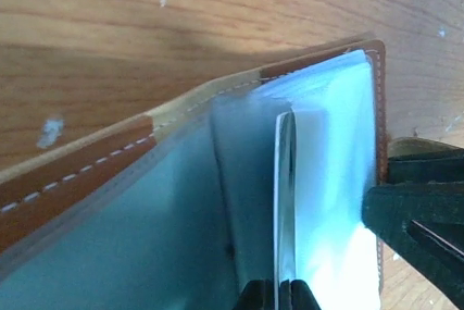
To centre the card holder at x=65, y=252, which direction would be productive to pan, right or left?

left

To put the card holder at x=65, y=252 at the image centre by turning the camera, should the camera turn left or right?

left

